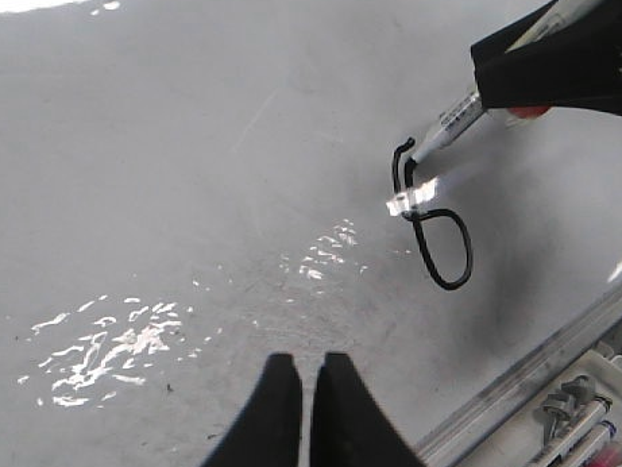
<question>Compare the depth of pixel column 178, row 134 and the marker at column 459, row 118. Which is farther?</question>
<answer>marker at column 459, row 118</answer>
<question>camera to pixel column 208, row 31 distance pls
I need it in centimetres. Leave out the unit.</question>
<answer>30.6</answer>
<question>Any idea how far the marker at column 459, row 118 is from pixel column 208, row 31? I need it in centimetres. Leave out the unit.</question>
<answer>13.2</answer>
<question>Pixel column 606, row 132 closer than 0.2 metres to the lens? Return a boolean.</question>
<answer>False</answer>
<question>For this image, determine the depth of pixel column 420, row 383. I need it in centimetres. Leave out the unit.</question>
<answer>34.0</answer>
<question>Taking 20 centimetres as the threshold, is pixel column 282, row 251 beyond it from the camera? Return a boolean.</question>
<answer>True</answer>
